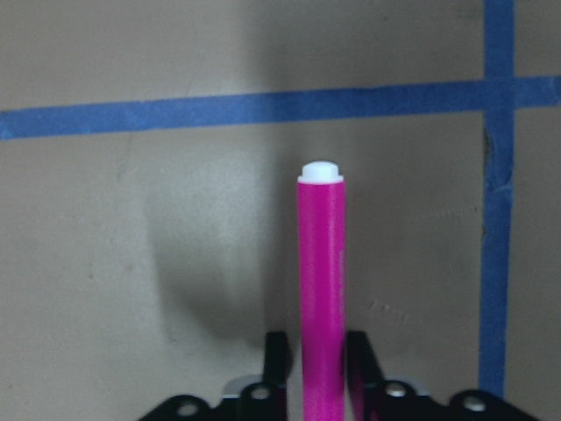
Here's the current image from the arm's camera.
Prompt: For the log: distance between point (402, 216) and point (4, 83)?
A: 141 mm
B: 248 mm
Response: A

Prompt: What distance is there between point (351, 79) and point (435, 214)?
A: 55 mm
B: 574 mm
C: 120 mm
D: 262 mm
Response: A

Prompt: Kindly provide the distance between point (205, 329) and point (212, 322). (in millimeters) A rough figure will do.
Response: 4 mm

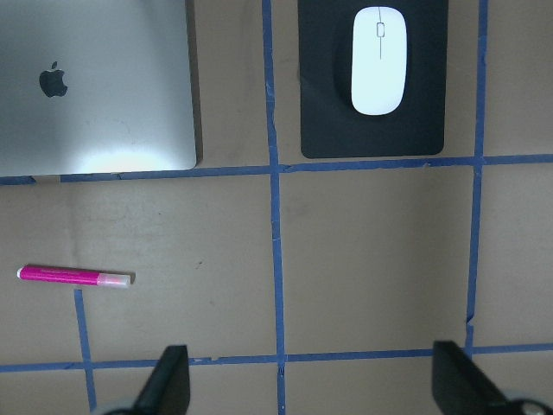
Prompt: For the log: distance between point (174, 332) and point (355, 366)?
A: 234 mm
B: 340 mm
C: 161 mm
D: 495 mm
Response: A

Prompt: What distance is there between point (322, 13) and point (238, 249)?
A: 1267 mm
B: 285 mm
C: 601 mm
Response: B

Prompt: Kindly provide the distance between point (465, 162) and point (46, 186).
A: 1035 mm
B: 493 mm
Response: B

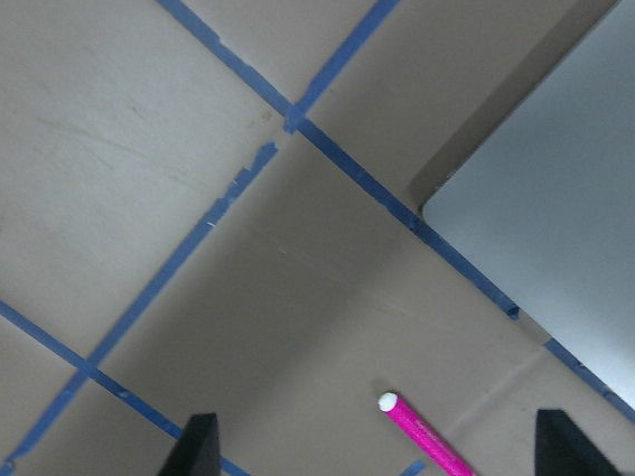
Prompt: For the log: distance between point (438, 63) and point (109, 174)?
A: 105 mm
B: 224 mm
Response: B

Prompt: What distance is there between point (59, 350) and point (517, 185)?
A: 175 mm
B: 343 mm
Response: B

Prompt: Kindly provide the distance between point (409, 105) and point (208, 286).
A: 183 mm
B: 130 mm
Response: A

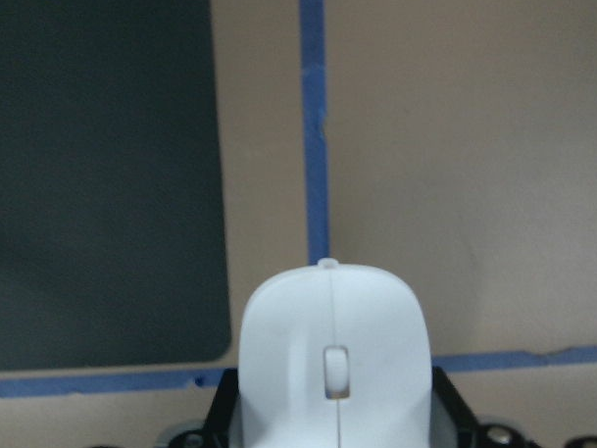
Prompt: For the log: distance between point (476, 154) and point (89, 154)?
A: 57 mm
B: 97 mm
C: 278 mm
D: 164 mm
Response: D

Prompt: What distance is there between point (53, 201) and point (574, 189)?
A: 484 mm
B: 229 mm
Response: B

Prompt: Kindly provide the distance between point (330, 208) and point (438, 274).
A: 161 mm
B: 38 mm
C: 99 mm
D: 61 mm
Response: D

